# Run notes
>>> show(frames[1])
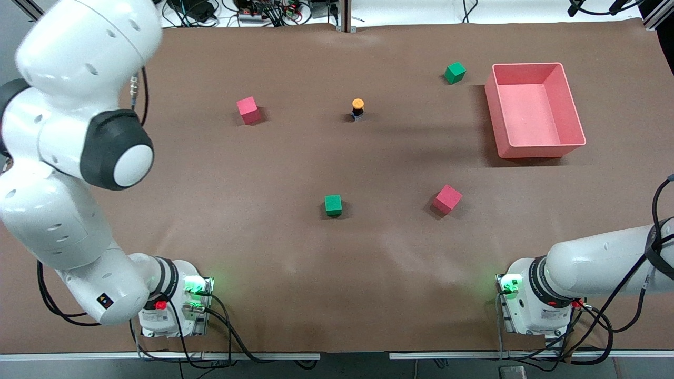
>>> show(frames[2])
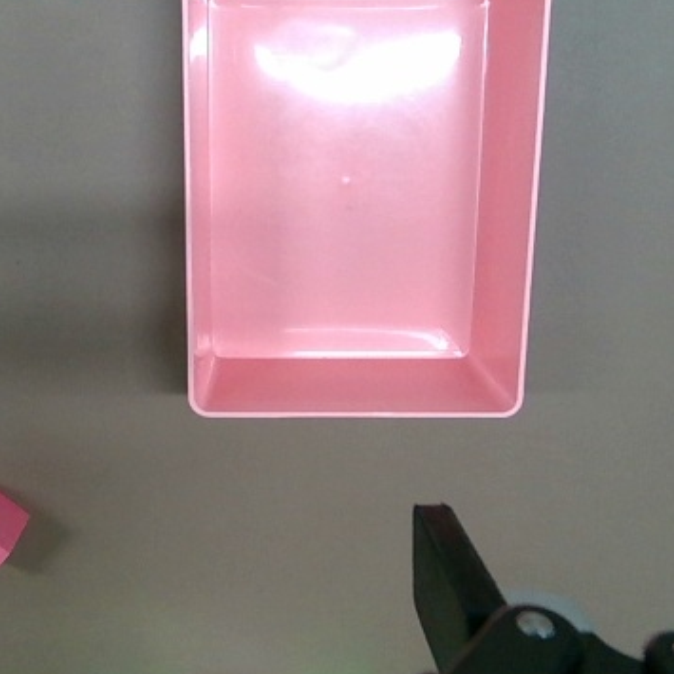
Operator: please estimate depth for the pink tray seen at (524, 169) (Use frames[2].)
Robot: 51.4 centimeters
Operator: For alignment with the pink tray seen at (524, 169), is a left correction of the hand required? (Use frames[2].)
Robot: no
